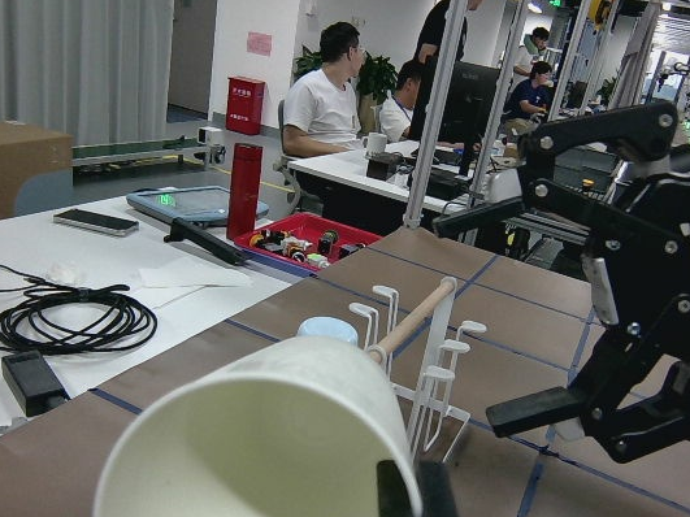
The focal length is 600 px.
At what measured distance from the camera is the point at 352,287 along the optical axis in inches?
42.75

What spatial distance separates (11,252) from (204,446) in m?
1.134

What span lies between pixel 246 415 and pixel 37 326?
0.848 meters

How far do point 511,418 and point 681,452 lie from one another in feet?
2.105

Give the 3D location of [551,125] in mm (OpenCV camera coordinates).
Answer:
(80, -52, 233)

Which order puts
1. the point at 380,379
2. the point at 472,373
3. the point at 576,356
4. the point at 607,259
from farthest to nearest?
1. the point at 576,356
2. the point at 472,373
3. the point at 607,259
4. the point at 380,379

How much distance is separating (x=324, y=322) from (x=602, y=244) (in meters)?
0.379

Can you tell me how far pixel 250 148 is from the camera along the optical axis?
132.8 cm

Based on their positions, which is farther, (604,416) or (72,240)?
(72,240)

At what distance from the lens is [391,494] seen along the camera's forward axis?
136 mm

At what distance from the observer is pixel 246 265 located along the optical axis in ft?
4.171

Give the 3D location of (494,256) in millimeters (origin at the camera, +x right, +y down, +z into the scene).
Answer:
(346, -5, 1383)

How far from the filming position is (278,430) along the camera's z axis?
215mm

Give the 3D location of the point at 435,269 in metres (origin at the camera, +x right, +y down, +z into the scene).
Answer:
(0.189, 0.023, 1.245)

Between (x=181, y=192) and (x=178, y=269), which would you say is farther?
(x=181, y=192)

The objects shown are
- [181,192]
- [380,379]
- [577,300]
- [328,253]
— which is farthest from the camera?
[181,192]

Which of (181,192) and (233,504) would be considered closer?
(233,504)

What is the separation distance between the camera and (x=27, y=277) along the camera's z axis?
1.080 metres

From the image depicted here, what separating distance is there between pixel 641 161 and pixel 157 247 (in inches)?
46.36

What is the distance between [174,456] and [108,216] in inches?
51.87

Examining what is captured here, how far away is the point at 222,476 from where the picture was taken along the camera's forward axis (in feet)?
0.657

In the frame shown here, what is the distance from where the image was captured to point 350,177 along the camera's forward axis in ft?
6.952

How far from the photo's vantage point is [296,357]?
180mm
